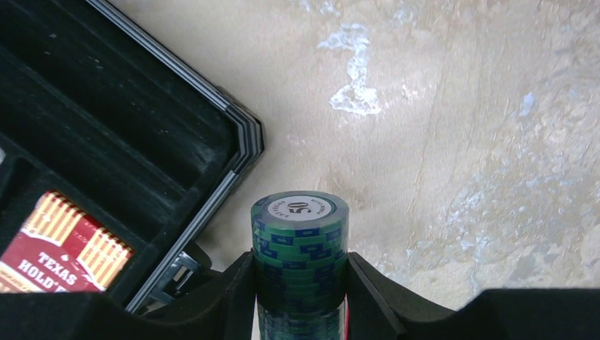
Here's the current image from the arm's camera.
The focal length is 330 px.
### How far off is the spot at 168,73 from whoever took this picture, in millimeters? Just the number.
182

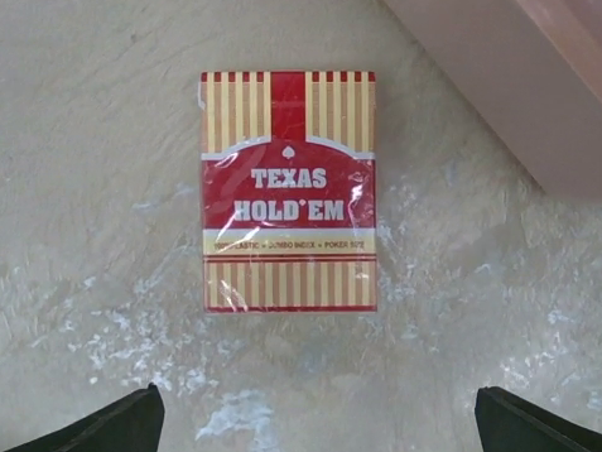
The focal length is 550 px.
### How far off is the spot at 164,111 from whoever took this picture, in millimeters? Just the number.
228

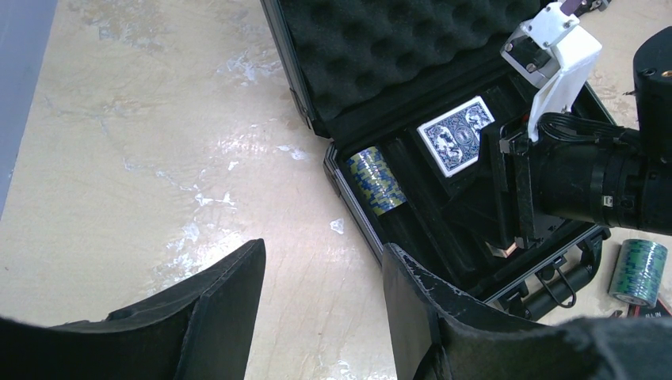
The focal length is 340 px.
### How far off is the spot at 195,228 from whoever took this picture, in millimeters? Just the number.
358

